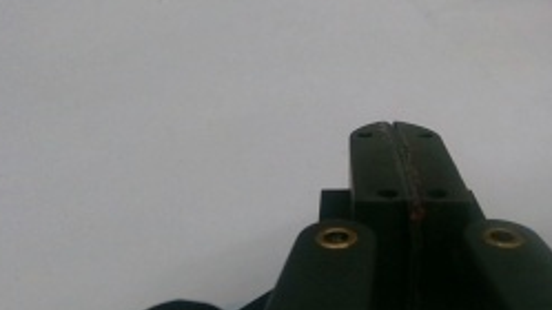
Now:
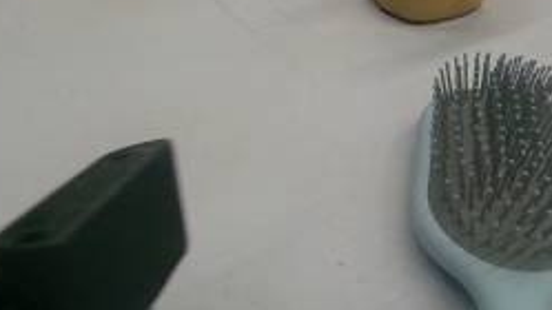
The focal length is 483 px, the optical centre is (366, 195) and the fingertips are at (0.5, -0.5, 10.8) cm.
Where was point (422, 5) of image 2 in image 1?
out of view
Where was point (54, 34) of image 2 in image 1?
[194, 12]
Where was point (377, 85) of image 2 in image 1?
out of view
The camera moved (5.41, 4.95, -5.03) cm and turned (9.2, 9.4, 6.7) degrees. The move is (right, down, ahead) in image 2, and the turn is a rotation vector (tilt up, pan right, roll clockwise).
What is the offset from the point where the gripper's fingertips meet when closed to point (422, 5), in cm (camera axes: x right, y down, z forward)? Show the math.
Same point in image 1: out of view, so can't triangulate
Depth by eye: about 30.4 cm
Right of the camera = (x - centre x) * depth / focal length = (422 - 366) * 30.4 / 483 = 3.5 cm
Down from the camera = (y - centre y) * depth / focal length = (5 - 195) * 30.4 / 483 = -12.0 cm
Offset = (right, down, depth) - fingertips = (3.5, -12.0, 30.4) - (0.5, -0.5, 10.8) = (3.0, -11.5, 19.6) cm
If I closed now, would that point be between the fingertips? no
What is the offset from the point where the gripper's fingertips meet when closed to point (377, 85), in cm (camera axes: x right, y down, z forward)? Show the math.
Same point in image 1: out of view, so can't triangulate
Depth by eye: about 26.1 cm
Right of the camera = (x - centre x) * depth / focal length = (377 - 366) * 26.1 / 483 = 0.6 cm
Down from the camera = (y - centre y) * depth / focal length = (85 - 195) * 26.1 / 483 = -5.9 cm
Offset = (right, down, depth) - fingertips = (0.6, -5.9, 26.1) - (0.5, -0.5, 10.8) = (0.1, -5.4, 15.3) cm
If I closed now, would that point be between the fingertips? no
